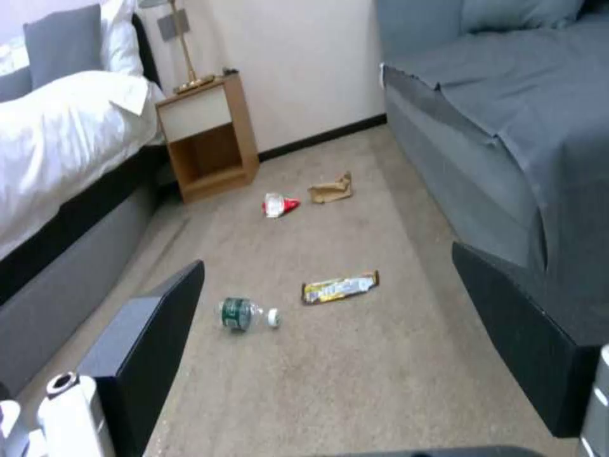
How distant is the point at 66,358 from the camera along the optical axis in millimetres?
928

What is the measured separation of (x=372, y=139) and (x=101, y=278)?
1361mm

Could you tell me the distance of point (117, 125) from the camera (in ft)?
4.35

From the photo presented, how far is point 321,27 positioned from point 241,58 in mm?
483

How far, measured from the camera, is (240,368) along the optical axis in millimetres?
712

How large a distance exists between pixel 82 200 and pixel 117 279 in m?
0.26

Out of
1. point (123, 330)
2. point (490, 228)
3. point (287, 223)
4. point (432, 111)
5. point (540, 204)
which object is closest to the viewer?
point (123, 330)

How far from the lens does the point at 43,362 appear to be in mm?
926

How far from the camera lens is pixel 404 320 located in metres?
0.69

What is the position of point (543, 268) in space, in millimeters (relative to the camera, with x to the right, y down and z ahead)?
(338, 47, 444)

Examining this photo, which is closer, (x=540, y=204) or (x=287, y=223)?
(x=540, y=204)

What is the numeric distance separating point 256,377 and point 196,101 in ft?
4.03

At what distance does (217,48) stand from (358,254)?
1392 millimetres

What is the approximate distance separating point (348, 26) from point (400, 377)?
5.144 feet

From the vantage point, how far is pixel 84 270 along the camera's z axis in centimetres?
109.1

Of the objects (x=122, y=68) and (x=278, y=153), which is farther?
(x=278, y=153)

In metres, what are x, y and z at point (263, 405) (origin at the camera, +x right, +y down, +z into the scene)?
(-0.081, 0.268, 0.617)

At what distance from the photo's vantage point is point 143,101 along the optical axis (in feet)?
4.48

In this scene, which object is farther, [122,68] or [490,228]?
[122,68]

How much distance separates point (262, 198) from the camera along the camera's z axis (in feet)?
4.96

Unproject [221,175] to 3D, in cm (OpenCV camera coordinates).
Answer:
(-46.4, -20.4, 175.8)

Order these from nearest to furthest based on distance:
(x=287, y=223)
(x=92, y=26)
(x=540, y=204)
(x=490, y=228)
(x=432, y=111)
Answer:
(x=540, y=204), (x=490, y=228), (x=432, y=111), (x=287, y=223), (x=92, y=26)

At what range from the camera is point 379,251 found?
35.96 inches
